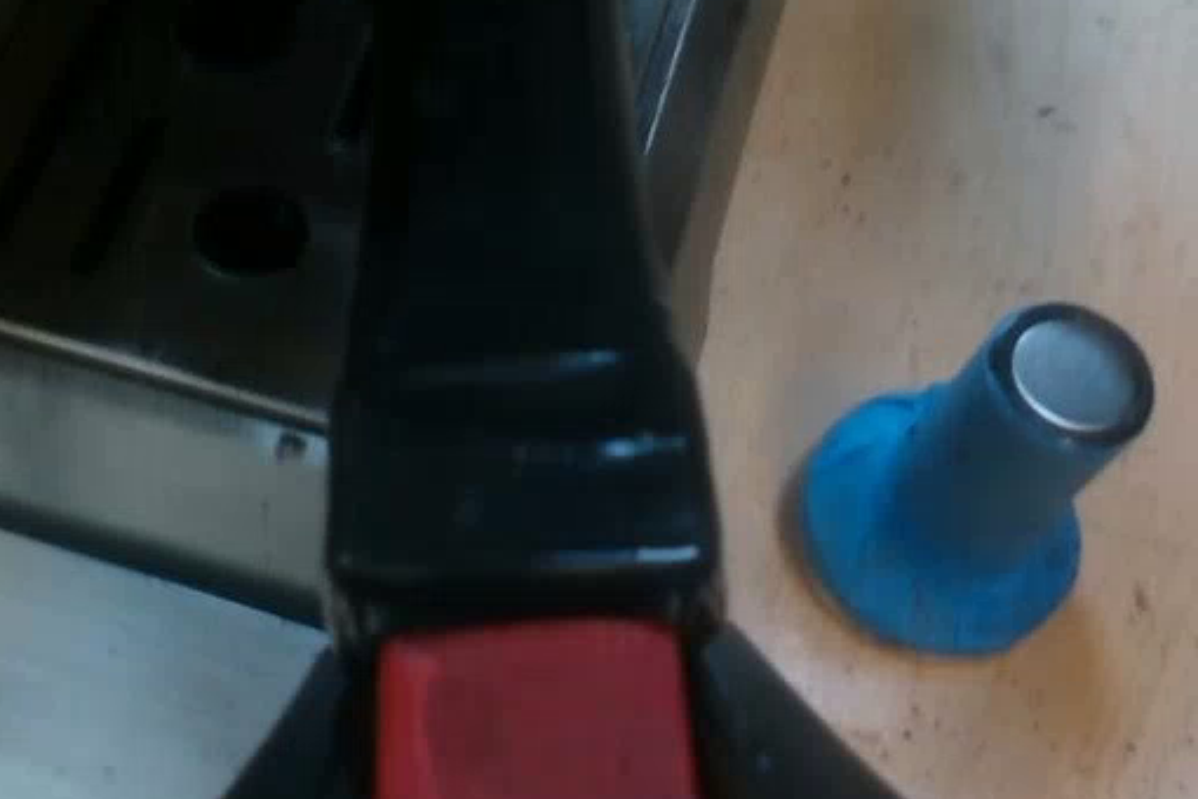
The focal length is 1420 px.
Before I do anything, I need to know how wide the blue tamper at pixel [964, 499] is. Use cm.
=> Just about 4.3 cm.
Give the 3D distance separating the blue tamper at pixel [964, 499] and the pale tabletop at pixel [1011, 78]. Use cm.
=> Straight line: 13.2 cm.
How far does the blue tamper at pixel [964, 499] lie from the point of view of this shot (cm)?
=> Somewhere near 23.0 cm.
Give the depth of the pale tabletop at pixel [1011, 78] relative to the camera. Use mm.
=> About 319 mm from the camera.
